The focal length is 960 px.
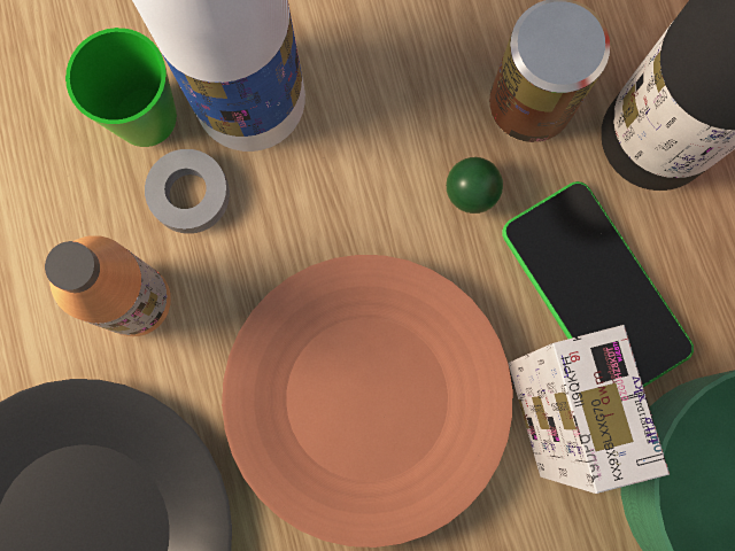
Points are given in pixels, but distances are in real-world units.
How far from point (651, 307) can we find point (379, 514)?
0.838 feet

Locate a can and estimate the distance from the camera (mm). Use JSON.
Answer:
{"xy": [548, 69], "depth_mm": 639}

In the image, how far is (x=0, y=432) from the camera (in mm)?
708

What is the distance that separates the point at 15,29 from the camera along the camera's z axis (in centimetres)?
77.3

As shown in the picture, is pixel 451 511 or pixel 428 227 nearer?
pixel 451 511

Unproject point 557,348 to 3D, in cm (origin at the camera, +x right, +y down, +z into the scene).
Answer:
(10.9, 4.2, 55.4)

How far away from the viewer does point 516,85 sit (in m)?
0.67

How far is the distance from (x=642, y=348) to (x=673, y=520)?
0.13 m

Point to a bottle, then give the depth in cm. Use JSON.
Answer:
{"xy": [107, 286], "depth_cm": 60.4}

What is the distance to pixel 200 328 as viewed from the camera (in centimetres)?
73.5

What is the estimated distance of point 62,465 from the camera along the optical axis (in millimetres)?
716

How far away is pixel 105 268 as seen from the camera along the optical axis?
0.60 metres

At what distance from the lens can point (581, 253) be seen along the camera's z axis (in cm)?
73.6

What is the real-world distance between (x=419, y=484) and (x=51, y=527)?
275mm

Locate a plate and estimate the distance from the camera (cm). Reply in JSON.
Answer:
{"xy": [366, 401], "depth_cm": 72.3}

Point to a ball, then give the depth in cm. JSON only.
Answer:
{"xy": [474, 185], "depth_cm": 70.9}

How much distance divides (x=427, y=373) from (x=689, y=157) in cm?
24.1

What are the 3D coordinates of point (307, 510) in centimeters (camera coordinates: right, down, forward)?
(-4.4, 17.0, 69.6)

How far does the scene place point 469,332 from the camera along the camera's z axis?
2.353ft
